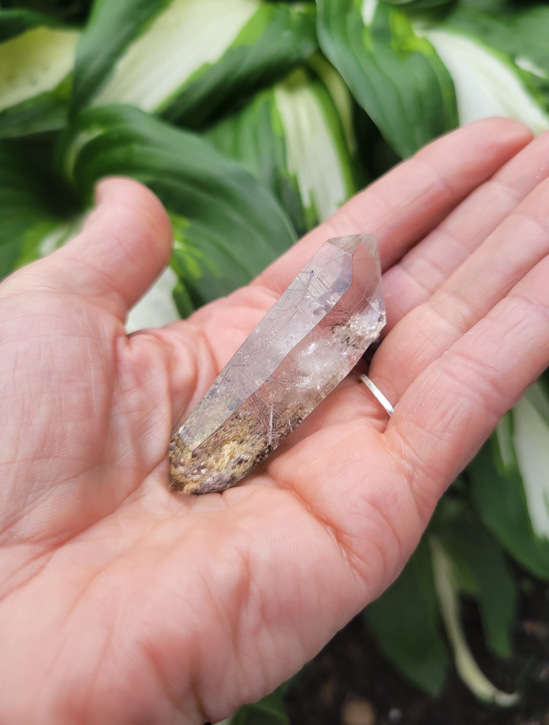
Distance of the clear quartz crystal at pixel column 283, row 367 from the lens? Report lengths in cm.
14.2 cm

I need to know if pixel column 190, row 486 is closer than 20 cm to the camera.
yes

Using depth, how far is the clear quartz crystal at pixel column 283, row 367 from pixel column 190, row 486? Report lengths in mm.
33 mm

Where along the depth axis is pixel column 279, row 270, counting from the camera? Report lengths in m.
0.169 m

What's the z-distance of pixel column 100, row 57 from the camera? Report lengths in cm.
17.8 cm

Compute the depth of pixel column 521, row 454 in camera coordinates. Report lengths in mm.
172 mm

